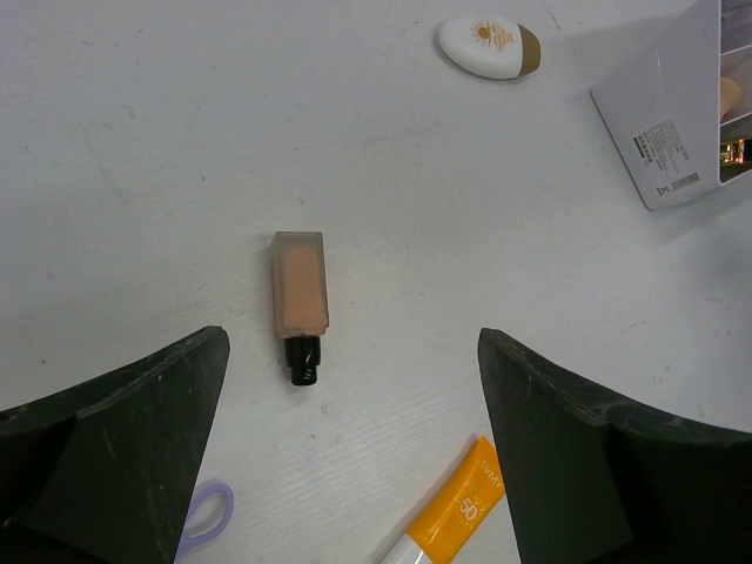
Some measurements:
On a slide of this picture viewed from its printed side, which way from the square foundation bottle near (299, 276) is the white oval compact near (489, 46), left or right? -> right
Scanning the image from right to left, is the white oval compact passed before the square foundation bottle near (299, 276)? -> yes
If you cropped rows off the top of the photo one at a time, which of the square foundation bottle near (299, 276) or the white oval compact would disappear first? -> the white oval compact
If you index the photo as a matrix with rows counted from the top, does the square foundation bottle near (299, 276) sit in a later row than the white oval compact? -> yes
